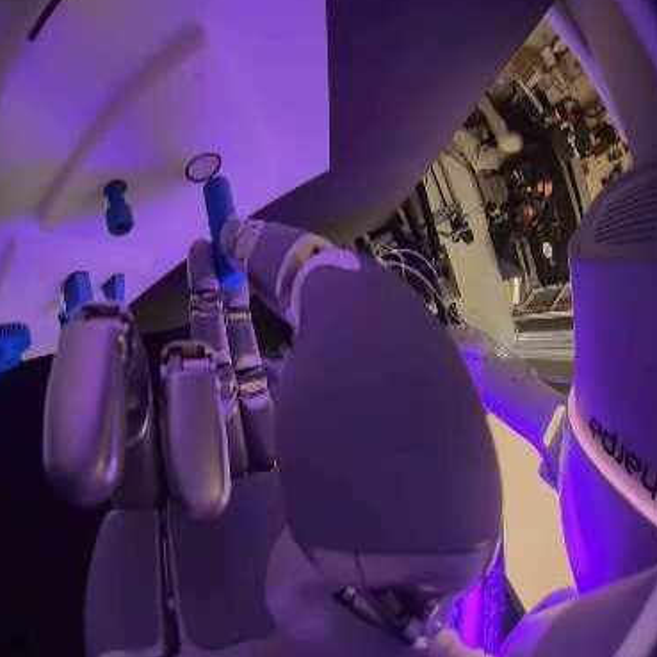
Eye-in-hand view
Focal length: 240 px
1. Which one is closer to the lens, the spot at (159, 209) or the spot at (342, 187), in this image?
spot at (159, 209)
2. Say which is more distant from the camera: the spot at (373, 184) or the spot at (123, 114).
spot at (373, 184)
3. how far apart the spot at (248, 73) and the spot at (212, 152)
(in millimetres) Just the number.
44
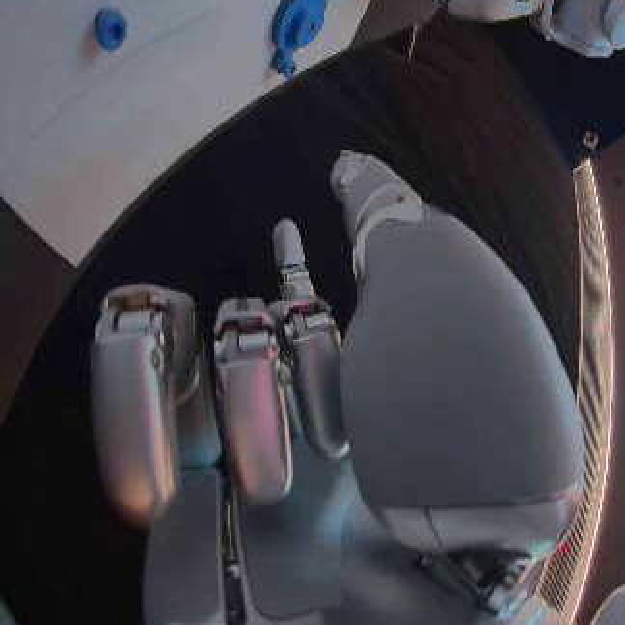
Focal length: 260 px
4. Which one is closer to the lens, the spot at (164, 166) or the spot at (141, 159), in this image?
spot at (141, 159)
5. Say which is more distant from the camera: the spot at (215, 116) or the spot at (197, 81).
spot at (215, 116)
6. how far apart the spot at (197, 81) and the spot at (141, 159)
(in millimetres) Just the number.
62
